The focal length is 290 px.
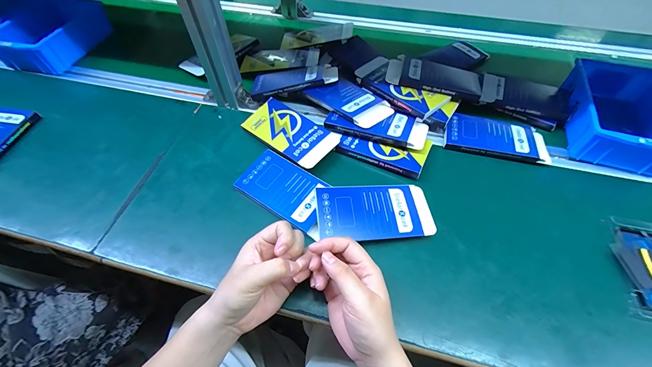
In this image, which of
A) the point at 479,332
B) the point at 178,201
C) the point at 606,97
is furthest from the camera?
the point at 606,97

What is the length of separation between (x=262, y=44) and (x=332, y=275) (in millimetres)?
533

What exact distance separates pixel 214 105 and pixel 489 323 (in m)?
0.522

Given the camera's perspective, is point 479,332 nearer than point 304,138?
Yes

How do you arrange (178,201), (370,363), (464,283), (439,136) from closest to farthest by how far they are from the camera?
(370,363) < (464,283) < (178,201) < (439,136)

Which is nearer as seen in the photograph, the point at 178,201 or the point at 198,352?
the point at 198,352

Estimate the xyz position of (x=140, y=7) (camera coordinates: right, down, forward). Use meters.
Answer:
(-0.492, -0.466, 0.759)

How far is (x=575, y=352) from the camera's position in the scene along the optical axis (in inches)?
12.19

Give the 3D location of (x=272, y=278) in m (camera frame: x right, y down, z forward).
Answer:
(-0.051, 0.089, 0.271)

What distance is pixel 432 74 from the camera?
0.487m

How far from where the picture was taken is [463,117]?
47.9 cm

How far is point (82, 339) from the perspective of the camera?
1.713 feet

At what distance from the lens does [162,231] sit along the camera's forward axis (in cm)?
38.6

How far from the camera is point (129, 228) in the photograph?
384mm

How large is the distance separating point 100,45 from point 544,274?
3.102 feet

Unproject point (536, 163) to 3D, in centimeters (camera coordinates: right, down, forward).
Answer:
(31.7, -3.0, 43.2)

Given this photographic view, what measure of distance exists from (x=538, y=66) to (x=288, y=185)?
1.865 ft

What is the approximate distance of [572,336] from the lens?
0.318 metres

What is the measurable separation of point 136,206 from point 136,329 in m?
0.378

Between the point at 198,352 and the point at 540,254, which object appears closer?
the point at 198,352

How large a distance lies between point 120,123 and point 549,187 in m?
0.682

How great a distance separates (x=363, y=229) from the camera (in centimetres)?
36.2

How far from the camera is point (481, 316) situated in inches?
12.52
